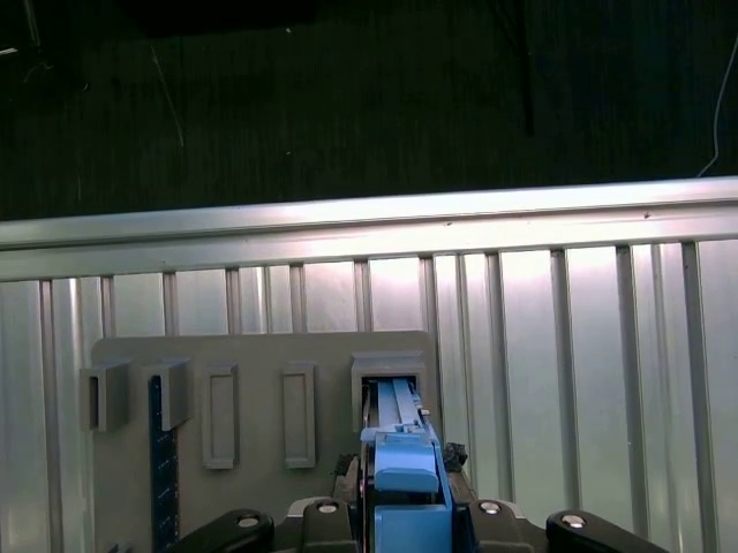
Q1. Ranking the spot at pixel (412, 235) and the spot at pixel (233, 106) by distance from the camera, which comes out farther?
A1. the spot at pixel (233, 106)

Q2. Which is nearest the camera out of the spot at pixel (700, 249) and the spot at pixel (178, 156)?
A2. the spot at pixel (700, 249)

Q3. How far away does the spot at pixel (82, 455) sit from the point where this was shot? Answer in cm.
A3. 27.8 centimeters

